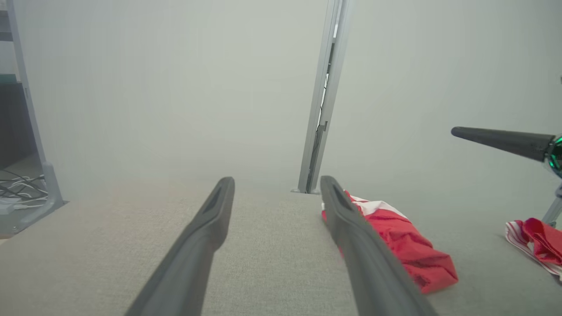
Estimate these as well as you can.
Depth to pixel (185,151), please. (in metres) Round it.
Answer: 0.76 m
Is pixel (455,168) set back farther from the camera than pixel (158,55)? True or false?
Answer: true
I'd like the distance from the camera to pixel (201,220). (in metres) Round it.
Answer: 0.08 m
